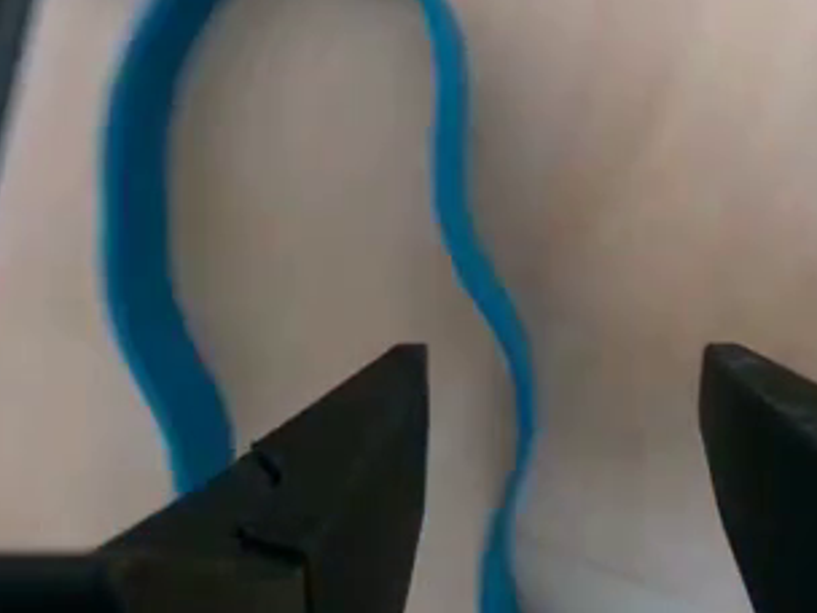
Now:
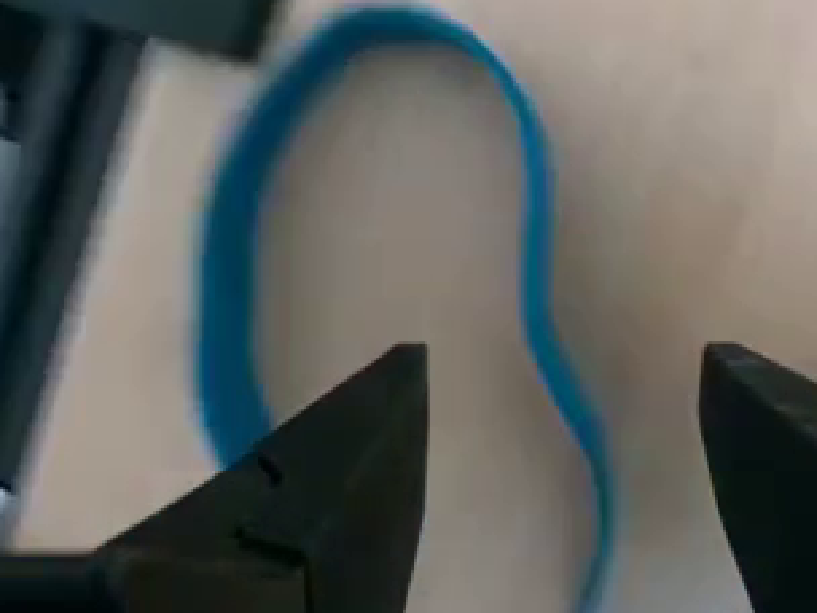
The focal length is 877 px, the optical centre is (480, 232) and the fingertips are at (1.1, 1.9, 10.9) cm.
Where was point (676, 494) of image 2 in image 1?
[590, 396]
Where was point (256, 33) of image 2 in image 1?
out of view
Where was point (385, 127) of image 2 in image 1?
[296, 32]
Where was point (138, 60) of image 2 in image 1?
out of view
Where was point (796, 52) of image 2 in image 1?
out of view
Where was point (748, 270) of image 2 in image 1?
[661, 180]
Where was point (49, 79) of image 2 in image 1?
out of view
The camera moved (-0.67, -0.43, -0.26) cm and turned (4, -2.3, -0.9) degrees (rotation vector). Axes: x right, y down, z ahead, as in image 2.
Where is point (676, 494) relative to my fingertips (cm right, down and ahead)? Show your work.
In image 1: (590, 396)
Lens distortion: small
Corrected for the turn = (590, 396) rotated by (-4, 2.3, 0.9) degrees = (625, 464)
Shift in x = 625 − 676 = -51 px
Pixels from centre = 625 − 480 = 145 px
Depth = (focal length × move right − pixels from centre × move ahead) ÷ shift = (877 × (-0.67) − 145 × (-0.26)) ÷ (-51) = (-587.59 − (-37.7)) ÷ (-51) = -549.89 ÷ (-51) = 10.8 cm
Right of the camera = (x − centre x) × depth ÷ focal length = (676 − 480) × 10.8 ÷ 877 = 2.4 cm
Down from the camera = (y − centre y) × depth ÷ focal length = (494 − 232) × 10.8 ÷ 877 = 3.2 cm
From the fingertips = (right, down, depth) − fingertips = (2.4, 3.2, 10.8) − (1.1, 1.9, 10.9) = (1.3, 1.3, -0.1) cm
Between the fingers? maybe
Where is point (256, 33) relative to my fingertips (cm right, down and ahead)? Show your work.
In image 1: out of view, so can't triangulate
Depth by eye ≈ 13.1 cm
Right of the camera = (x − centre x) × depth ÷ focal length = (256 − 480) × 13.1 ÷ 877 = -3.3 cm
Down from the camera = (y − centre y) × depth ÷ focal length = (33 − 232) × 13.1 ÷ 877 = -3.0 cm
From the fingertips = (right, down, depth) − fingertips = (-3.3, -3.0, 13.1) − (1.1, 1.9, 10.9) = (-4.4, -4.9, 2.2) cm
Between the fingers? no
